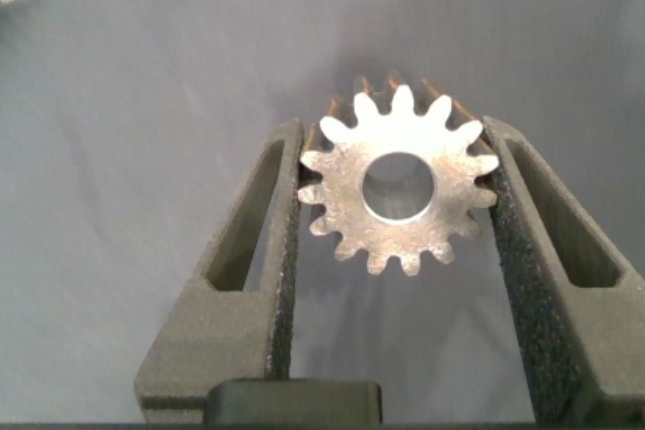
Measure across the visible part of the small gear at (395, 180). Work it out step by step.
True size ~ 3.9 cm
Endpoints: (336, 256), (453, 106)
Size in pixels = sqrt((453 - 336)**2 + (256 - 106)**2) = 190 px
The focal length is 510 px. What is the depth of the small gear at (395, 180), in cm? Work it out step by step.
Distance from the camera = focal length * true size / size in pixels = 510 * 3.9 / 190 = 10.5 cm
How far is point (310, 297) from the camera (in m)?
0.230
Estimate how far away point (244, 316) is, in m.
0.070
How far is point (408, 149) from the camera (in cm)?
10.0
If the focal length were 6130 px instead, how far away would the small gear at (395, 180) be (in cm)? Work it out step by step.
Distance from the camera = focal length * true size / size in pixels = 6130 * 3.9 / 190 = 125.8 cm
